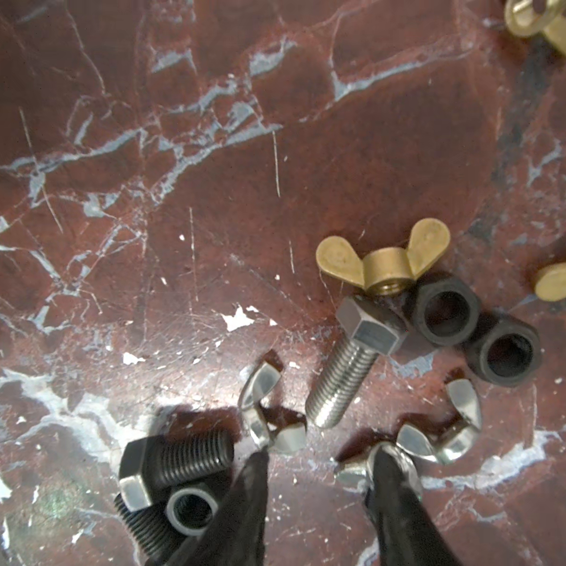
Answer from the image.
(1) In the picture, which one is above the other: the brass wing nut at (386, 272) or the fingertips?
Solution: the brass wing nut at (386, 272)
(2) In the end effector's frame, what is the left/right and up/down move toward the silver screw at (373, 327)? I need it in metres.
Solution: 0.020 right, 0.028 up
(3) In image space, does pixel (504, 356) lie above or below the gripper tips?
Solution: above
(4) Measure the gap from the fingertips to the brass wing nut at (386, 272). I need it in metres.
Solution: 0.063
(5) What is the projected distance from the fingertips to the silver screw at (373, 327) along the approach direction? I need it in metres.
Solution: 0.028
